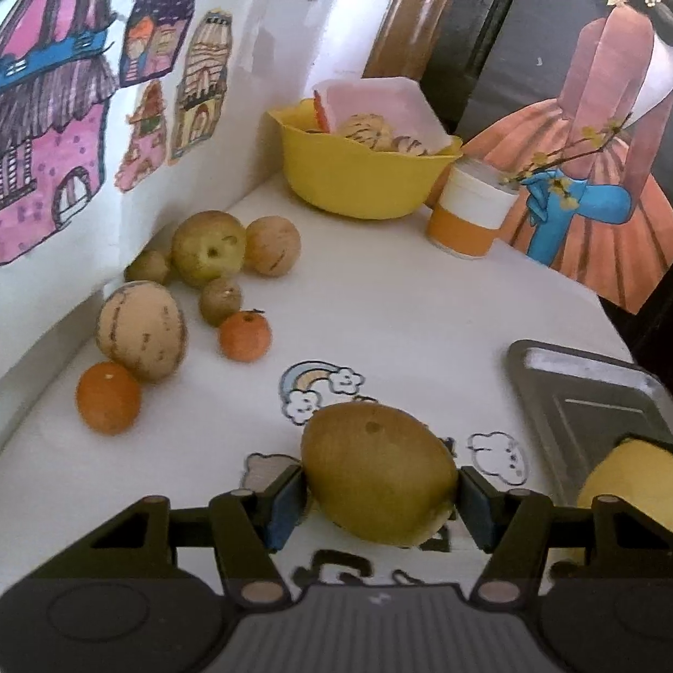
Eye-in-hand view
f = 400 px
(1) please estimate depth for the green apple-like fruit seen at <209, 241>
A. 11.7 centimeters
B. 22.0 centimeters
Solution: B.
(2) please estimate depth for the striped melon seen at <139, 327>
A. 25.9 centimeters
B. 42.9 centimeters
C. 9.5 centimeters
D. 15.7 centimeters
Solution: D.
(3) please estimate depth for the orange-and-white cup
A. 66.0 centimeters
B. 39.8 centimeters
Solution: B.
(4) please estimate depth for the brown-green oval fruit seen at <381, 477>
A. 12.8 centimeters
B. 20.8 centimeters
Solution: A.
